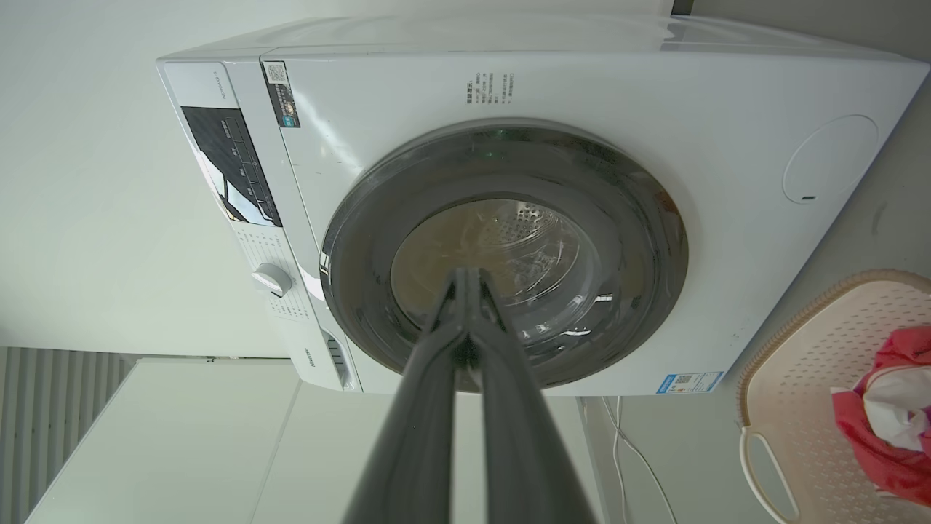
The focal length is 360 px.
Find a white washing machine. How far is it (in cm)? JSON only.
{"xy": [615, 157], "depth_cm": 36.5}
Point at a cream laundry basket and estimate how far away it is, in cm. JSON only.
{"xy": [816, 357], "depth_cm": 43.0}
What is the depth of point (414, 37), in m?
0.43
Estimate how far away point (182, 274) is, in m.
1.38
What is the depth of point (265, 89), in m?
0.37
